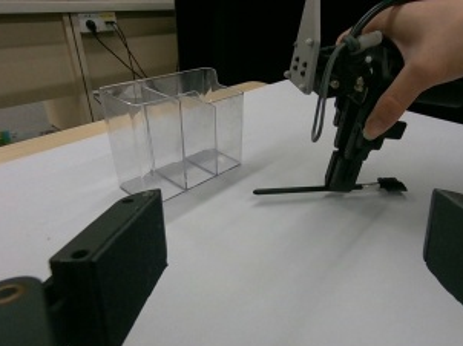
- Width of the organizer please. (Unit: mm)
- around 132 millimeters
